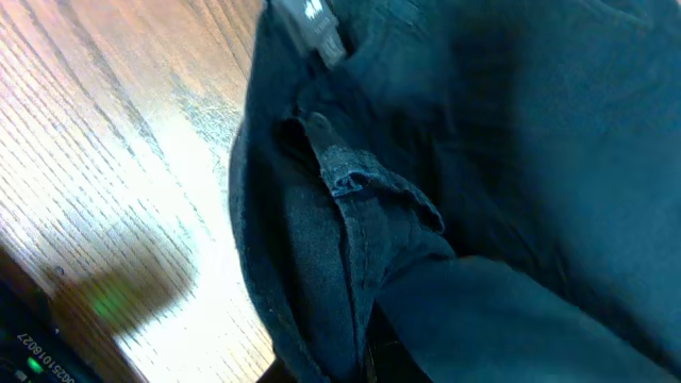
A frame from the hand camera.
depth of point (389,68)
22.6 cm.
Estimate depth: point (93,367).
24.3 cm.
Could you estimate how far point (15,60) is from the camera?
20.8 cm.
Give me the direct distance from point (15,60) to point (126,43).
6.5 cm.
Is point (385,136) out past 12 cm from the camera? Reply YES or NO.
YES.
What distance separates point (84,240) from the camera?
22.9 cm.
i need the depth for point (420,73)
23.0 cm.
